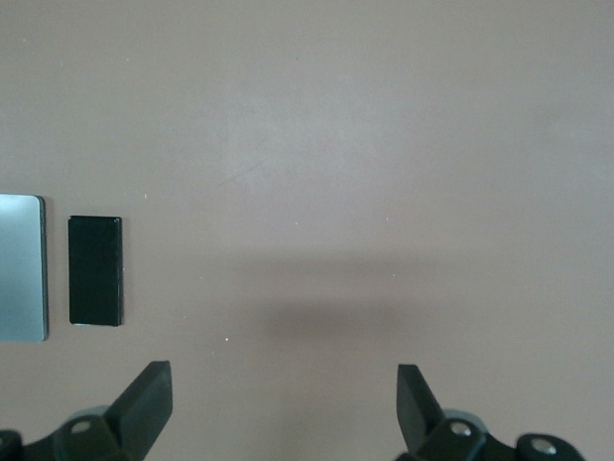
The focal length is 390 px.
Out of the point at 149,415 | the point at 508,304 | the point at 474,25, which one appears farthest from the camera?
the point at 508,304

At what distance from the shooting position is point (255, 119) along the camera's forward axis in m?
0.53

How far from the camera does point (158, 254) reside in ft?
1.81

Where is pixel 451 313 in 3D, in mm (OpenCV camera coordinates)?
(211, 120, 551)

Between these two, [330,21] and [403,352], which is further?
[403,352]

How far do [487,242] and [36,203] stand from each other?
0.64 m

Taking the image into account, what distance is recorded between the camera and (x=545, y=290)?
54.6cm

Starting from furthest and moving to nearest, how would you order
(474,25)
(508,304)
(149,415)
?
(508,304) > (474,25) > (149,415)

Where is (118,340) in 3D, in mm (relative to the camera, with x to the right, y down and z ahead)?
(-277, 162, 566)

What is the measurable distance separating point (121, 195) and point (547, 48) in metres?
0.62

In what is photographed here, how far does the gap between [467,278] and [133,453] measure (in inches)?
20.19

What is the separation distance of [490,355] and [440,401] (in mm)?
101

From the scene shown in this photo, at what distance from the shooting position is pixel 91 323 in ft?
1.82

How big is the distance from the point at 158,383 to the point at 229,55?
486 mm

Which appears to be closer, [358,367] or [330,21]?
[330,21]

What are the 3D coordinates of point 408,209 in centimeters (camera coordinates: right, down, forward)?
(14.2, -3.0, 53.8)

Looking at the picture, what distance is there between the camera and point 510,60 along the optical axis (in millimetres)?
515

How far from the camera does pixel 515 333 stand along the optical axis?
21.76 inches

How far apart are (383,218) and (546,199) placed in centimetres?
23.2

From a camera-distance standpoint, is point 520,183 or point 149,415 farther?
point 520,183

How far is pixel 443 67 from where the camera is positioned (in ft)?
1.70

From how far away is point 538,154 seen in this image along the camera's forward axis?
0.53 metres

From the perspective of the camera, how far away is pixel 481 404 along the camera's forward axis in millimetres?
564
